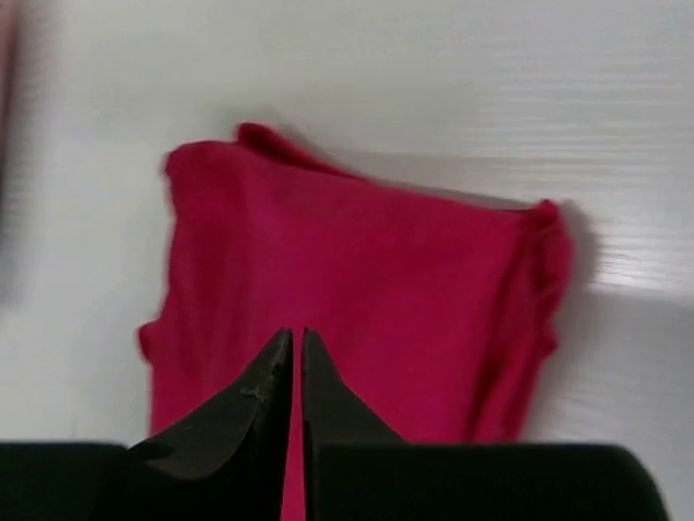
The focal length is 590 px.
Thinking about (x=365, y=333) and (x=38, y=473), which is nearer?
(x=38, y=473)

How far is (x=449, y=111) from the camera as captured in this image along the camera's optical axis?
0.253m

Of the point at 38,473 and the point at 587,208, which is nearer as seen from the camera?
the point at 38,473

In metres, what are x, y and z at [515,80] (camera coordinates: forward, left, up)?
(0.236, -0.066, 0.072)

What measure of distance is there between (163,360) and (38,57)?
30.6 centimetres

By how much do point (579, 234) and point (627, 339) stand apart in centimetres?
4.1

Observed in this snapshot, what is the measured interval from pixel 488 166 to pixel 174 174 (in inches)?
5.86

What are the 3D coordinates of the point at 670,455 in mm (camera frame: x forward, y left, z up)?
(207, -112, -68)

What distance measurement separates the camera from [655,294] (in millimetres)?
209

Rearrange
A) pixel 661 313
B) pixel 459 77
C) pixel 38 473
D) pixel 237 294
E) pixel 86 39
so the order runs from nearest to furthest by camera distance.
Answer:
pixel 38 473 → pixel 661 313 → pixel 459 77 → pixel 237 294 → pixel 86 39

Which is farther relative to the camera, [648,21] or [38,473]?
[648,21]

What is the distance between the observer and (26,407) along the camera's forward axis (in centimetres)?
49.3

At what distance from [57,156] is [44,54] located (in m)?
0.087

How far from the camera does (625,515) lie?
3.2 centimetres

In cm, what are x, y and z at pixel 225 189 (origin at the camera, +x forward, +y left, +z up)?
(27.5, 5.8, 3.3)

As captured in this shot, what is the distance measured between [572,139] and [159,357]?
0.236 metres

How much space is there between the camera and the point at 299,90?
0.992 feet

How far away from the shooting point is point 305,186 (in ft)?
0.827

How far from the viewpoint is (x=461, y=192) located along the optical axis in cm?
25.1

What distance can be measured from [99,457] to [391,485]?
1.7 centimetres

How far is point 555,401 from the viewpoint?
229 millimetres

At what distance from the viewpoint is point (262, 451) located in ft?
0.253

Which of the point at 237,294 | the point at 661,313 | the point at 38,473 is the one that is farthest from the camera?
the point at 237,294
